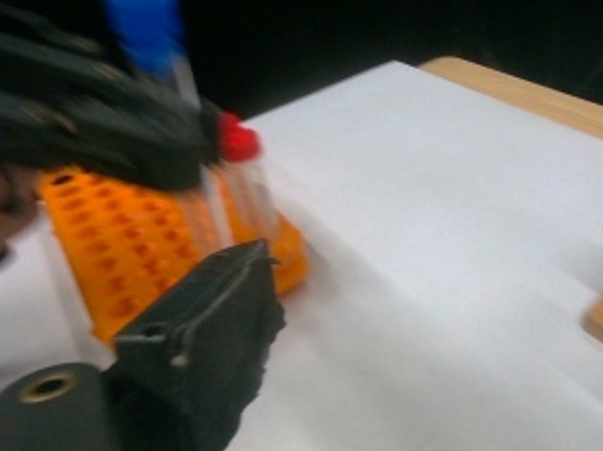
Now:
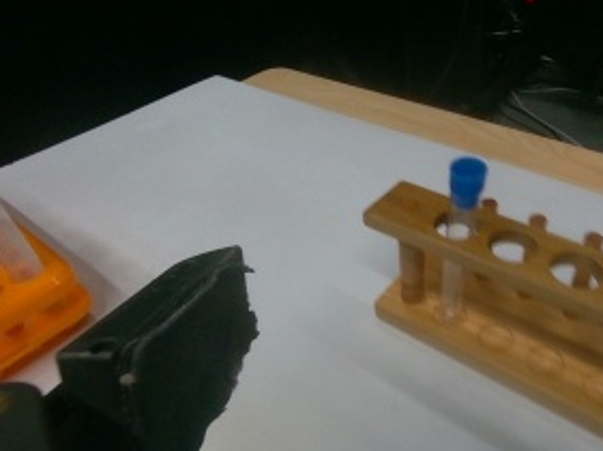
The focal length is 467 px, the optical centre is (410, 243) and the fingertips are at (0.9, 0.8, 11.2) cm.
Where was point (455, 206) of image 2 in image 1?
out of view
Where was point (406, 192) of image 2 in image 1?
out of view
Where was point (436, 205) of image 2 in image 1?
out of view
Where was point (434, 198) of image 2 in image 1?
out of view
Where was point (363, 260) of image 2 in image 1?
[561, 266]
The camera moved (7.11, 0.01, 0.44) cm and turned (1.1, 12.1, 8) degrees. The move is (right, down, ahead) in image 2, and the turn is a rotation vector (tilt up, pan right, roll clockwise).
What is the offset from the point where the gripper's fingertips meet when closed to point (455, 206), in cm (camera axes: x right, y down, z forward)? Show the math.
Match in image 1: out of view, so can't triangulate
Estimated depth ≈ 20.9 cm
Right of the camera = (x - centre x) * depth / focal length = (455 - 410) * 20.9 / 467 = 2.0 cm
Down from the camera = (y - centre y) * depth / focal length = (206 - 243) * 20.9 / 467 = -1.7 cm
From the fingertips = (right, down, depth) - fingertips = (2.0, -1.7, 20.9) - (0.9, 0.8, 11.2) = (1.1, -2.5, 9.7) cm
Between the fingers? no
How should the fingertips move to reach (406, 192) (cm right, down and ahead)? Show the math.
Match in image 1: out of view, so can't triangulate
Estimated depth ≈ 25.0 cm
Right of the camera = (x - centre x) * depth / focal length = (406 - 410) * 25.0 / 467 = -0.2 cm
Down from the camera = (y - centre y) * depth / focal length = (192 - 243) * 25.0 / 467 = -2.7 cm
From the fingertips = (right, down, depth) - fingertips = (-0.2, -2.7, 25.0) - (0.9, 0.8, 11.2) = (-1.1, -3.5, 13.8) cm
Between the fingers? no
